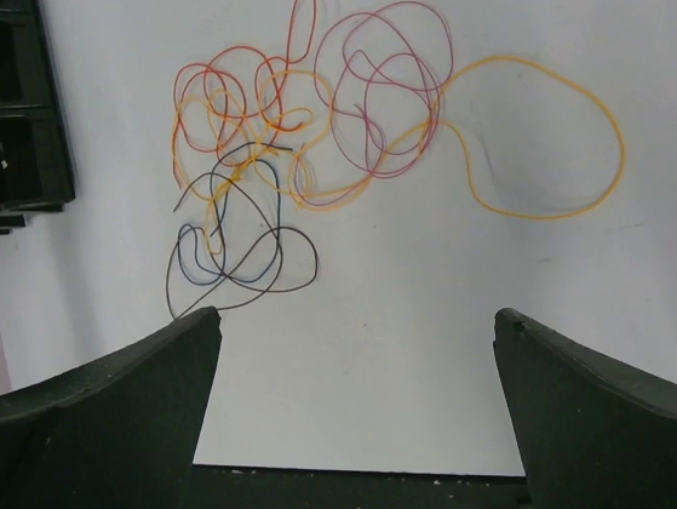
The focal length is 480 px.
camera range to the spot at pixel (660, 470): 64 millimeters
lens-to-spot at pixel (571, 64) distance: 317 millimeters
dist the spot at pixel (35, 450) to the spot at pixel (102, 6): 641 millimeters
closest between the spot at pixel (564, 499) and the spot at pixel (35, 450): The spot at pixel (35, 450)
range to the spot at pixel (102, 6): 570 millimeters
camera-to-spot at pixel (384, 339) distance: 413 millimeters
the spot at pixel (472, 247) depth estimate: 364 millimeters
